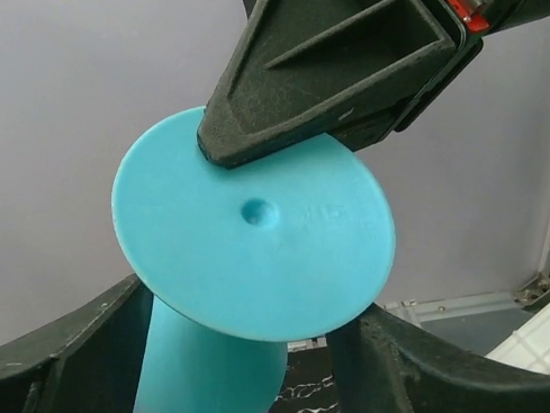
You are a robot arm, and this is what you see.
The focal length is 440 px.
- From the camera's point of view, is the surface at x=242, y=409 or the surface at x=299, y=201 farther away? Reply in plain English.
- Ranking the surface at x=299, y=201 and the surface at x=242, y=409 by depth, the farther comes out as the surface at x=242, y=409.
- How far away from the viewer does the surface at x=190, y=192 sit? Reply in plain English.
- The surface at x=190, y=192 appears at a camera distance of 4.4 inches.
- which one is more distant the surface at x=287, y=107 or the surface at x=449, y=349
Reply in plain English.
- Between the surface at x=287, y=107 and the surface at x=449, y=349, the greater distance from the camera belongs to the surface at x=287, y=107.
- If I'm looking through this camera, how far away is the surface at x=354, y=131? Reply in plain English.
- The range from the camera to the surface at x=354, y=131 is 6.1 inches.
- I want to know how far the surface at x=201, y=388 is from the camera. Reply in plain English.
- In this image, the depth of the surface at x=201, y=388 is roughly 5.4 inches.
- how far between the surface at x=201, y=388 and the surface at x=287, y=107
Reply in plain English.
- Measured in 3D, the distance from the surface at x=201, y=388 to the surface at x=287, y=107 is 3.6 inches.
